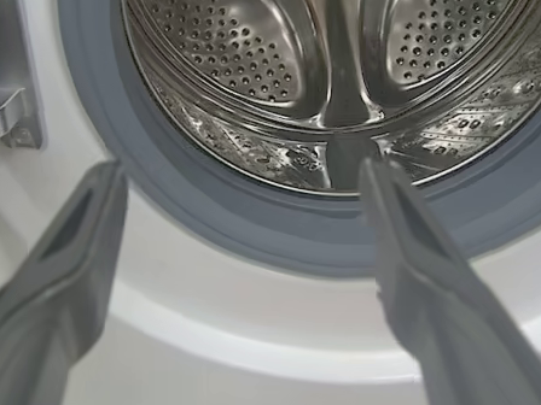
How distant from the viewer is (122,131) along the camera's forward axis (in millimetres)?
365

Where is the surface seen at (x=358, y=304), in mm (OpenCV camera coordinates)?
(62, 72, 439)

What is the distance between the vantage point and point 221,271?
42.8 centimetres

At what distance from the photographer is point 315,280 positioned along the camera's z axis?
431 mm

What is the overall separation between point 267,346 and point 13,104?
25.0 centimetres

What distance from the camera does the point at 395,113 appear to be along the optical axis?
2.544 ft

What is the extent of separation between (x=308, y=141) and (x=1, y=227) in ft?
1.51

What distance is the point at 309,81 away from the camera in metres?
0.76

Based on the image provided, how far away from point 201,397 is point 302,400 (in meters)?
0.08

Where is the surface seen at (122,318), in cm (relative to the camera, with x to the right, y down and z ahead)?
(-10.5, 8.2, 42.9)

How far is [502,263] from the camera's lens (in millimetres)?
412

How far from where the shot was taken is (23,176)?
1.270 ft

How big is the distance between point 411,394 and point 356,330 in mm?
63

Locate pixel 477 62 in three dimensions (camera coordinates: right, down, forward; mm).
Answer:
(252, -172, 723)

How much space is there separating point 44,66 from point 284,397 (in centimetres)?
29.6

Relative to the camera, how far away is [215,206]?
0.40 m

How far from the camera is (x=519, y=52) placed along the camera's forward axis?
68.9cm

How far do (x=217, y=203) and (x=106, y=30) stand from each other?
5.22 inches
